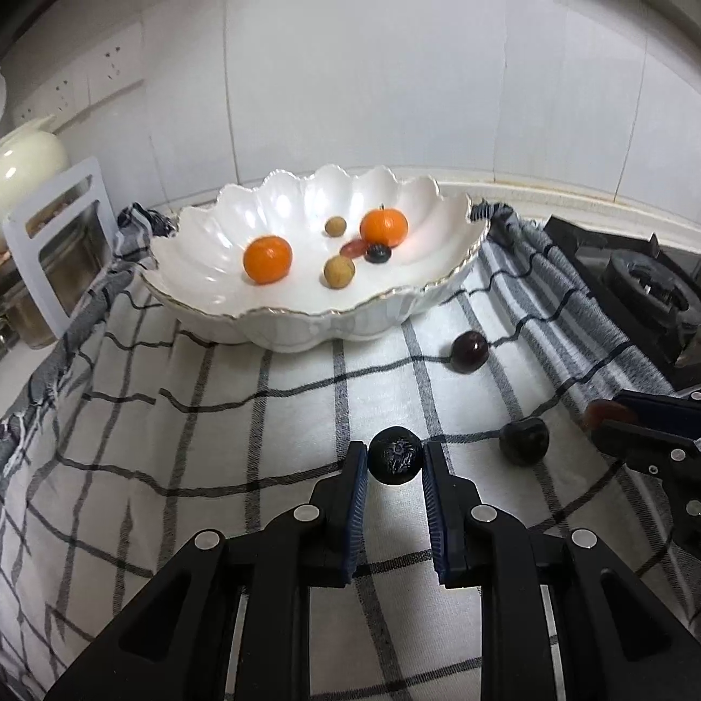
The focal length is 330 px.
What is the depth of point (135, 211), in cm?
27.6
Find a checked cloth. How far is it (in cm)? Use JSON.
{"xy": [181, 431], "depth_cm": 17.9}
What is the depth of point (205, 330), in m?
0.175
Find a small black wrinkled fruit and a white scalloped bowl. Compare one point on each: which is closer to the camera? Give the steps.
Small black wrinkled fruit: pixel (394, 462), depth ≈ 11.5 cm
White scalloped bowl: pixel (311, 318), depth ≈ 16.1 cm
Compare the depths: 11.5 < 16.1
Answer: small black wrinkled fruit
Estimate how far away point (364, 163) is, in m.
0.356
